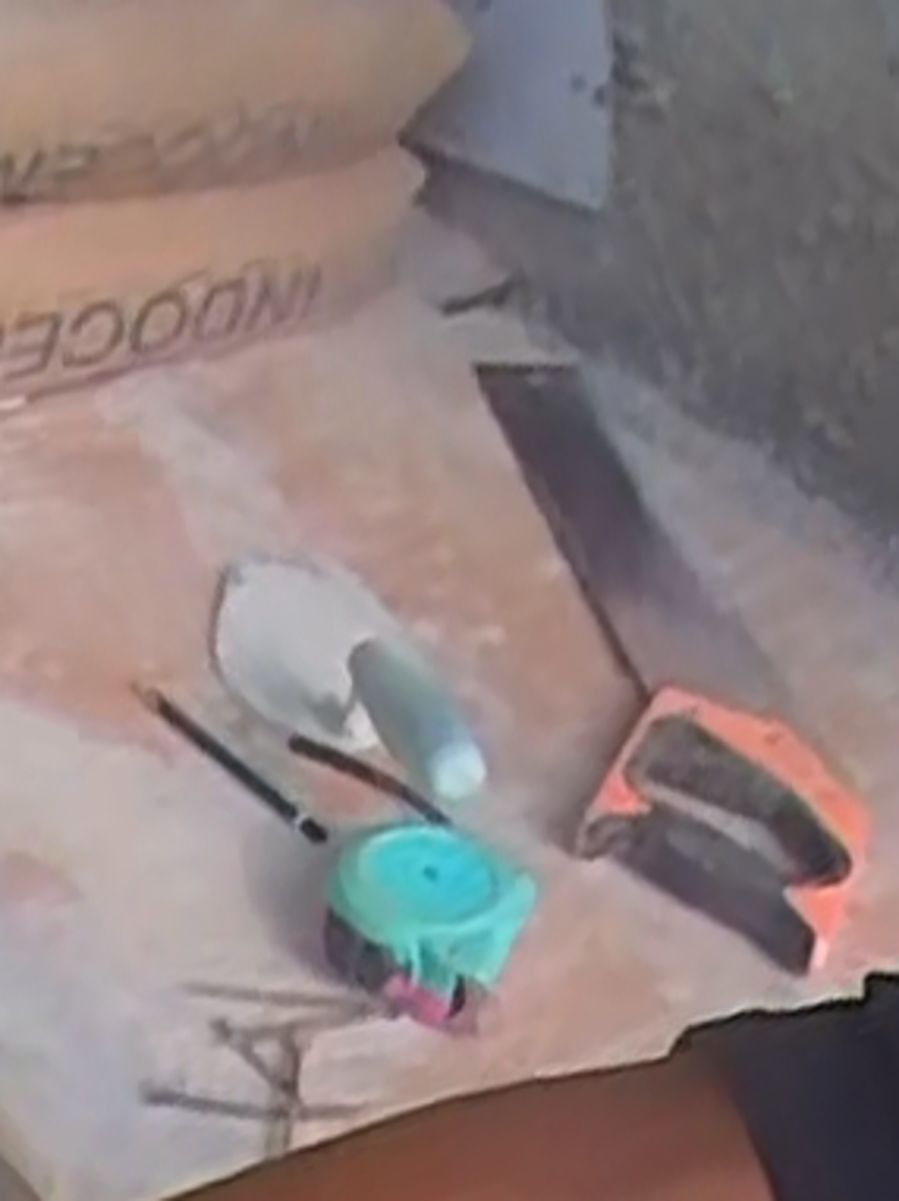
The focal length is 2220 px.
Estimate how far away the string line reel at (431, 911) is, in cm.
87.3
